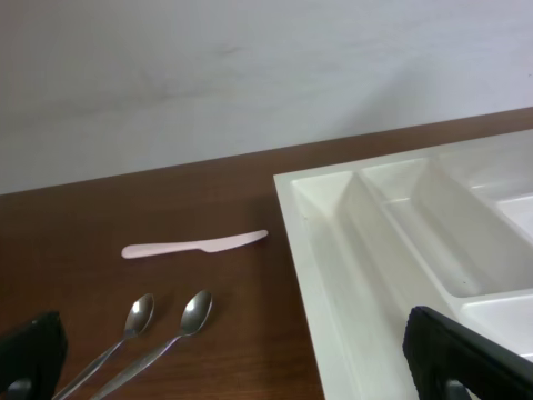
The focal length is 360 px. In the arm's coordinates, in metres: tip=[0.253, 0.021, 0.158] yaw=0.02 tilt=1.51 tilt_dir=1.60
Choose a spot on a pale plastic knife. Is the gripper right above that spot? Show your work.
Pale plastic knife: at (218, 245)
Where the gripper would land: below the picture
Error right in the picture ≈ -0.053 m
Error up in the picture ≈ 0.266 m
Picture right, in the arm's axes = (cos(yaw), sin(yaw)) = (cos(0.02), sin(0.02)) = (1.000, 0.020)
Picture up, in the arm's axes = (-sin(yaw), cos(yaw)) = (-0.020, 1.000)
Move = error right × picture right + error up × picture up = -0.053 × (1.000, 0.020) + 0.266 × (-0.020, 1.000) = (-0.058, 0.265) m
Target = tip + move = (0.253, 0.021) + (-0.058, 0.265) = (0.195, 0.286) m
Distance to move = √((-0.058)² + 0.265²) = 0.271 m
Lined up (within 0.02 m)? 0.271 ≥ 0.02, so no
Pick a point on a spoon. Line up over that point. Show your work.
Spoon: at (141, 310)
Where the gripper would land: below the picture
Error right in the picture ≈ -0.120 m
Error up in the picture ≈ 0.172 m
Picture right, in the arm's axes = (cos(yaw), sin(yaw)) = (cos(0.02), sin(0.02)) = (1.000, 0.020)
Picture up, in the arm's axes = (-sin(yaw), cos(yaw)) = (-0.020, 1.000)
Move = error right × picture right + error up × picture up = -0.120 × (1.000, 0.020) + 0.172 × (-0.020, 1.000) = (-0.123, 0.170) m
Target = tip + move = (0.253, 0.021) + (-0.123, 0.170) = (0.130, 0.191) m
Distance to move = √((-0.123)² + 0.170²) = 0.210 m
Lined up before moving (within 0.02 m)? 0.210 ≥ 0.02, so no
